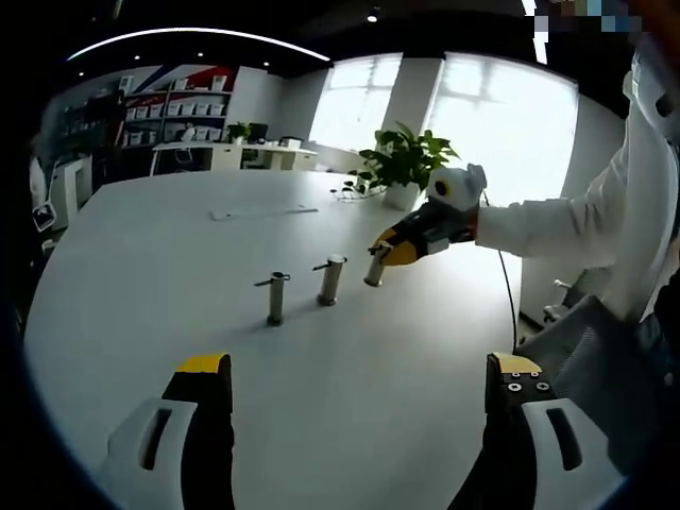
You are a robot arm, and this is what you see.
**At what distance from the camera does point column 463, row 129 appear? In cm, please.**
I'd say 204.0 cm.

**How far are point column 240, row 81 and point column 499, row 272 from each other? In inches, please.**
Roughly 235.3 in in a straight line.

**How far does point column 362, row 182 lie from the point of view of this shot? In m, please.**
I'd say 0.884 m.

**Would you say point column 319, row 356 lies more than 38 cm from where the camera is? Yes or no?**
no

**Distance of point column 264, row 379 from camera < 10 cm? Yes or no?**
no

